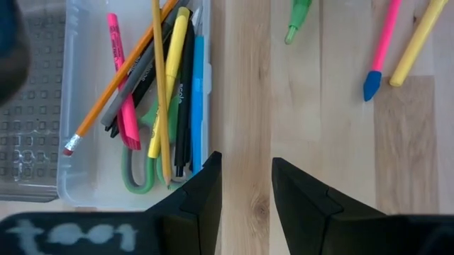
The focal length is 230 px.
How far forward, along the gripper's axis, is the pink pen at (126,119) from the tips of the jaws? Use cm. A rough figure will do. About 10 cm.
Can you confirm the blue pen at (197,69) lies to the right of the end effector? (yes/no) No.
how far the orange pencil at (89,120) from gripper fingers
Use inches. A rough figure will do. Looks like 6 in.
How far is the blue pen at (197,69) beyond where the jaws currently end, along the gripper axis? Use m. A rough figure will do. 0.12 m ahead.
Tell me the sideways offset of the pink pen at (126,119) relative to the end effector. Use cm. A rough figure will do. Roughly 10 cm left.
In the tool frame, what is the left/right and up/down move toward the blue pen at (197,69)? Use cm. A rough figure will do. The gripper should go 4 cm left and 4 cm up.
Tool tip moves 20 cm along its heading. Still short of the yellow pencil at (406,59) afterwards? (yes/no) No.
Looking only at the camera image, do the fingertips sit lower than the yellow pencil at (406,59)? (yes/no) Yes.
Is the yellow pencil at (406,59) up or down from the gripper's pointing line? It's up in the gripper's frame.
